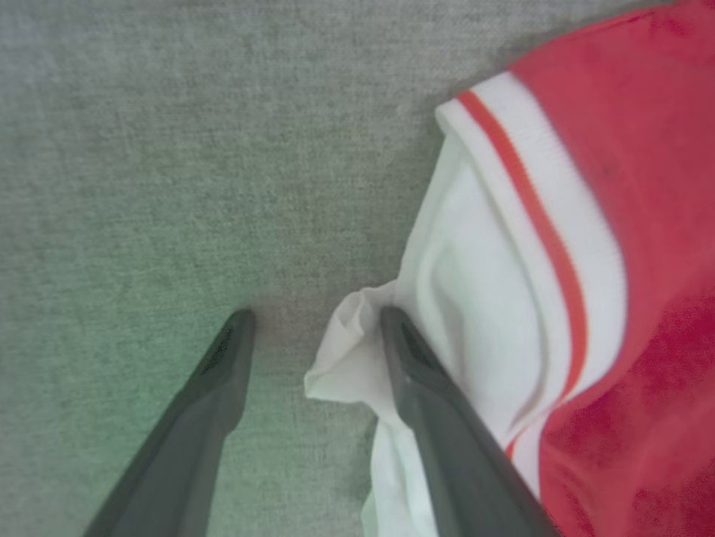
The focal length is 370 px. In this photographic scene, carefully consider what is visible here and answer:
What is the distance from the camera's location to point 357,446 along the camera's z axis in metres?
0.12

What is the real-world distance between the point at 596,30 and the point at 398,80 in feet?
0.16

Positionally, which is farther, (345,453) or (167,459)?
(345,453)

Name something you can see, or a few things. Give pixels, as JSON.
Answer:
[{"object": "white sleeve", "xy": [467, 283]}]

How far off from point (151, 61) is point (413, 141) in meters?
0.06

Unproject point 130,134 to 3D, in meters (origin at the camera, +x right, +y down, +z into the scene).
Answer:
(-0.053, -0.031, 0.079)

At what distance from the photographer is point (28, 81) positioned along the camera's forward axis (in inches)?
2.89

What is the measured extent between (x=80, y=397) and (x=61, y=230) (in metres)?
0.05

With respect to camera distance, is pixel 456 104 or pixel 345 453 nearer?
pixel 456 104

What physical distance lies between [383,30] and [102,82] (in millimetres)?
65

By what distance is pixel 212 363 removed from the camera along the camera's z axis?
0.08 m

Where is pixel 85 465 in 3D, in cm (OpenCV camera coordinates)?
(-8.3, 6.1, 10.4)

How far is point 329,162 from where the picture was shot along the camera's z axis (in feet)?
0.29

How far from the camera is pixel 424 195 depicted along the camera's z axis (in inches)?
3.65

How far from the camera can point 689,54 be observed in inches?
3.47

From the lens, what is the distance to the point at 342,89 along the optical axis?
0.274 feet

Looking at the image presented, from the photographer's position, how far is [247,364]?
0.09m

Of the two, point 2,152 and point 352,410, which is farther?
point 352,410
